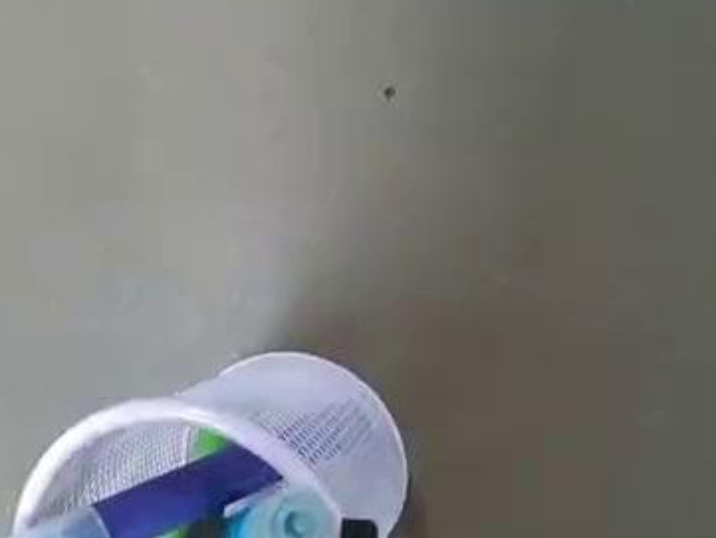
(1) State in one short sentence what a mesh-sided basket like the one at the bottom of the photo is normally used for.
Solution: It is normally used for holding and storing small items.
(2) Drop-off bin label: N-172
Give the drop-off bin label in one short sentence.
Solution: The drop-off bin label is N-172.
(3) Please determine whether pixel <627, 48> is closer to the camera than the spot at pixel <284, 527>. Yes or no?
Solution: no
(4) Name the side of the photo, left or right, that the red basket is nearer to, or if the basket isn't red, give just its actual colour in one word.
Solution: White
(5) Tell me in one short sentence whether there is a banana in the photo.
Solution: No, there is no banana in the photo.
